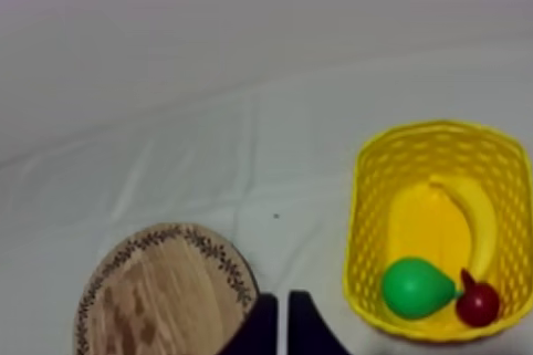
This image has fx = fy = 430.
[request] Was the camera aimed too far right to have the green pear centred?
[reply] No.
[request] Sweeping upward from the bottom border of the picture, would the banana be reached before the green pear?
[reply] No.
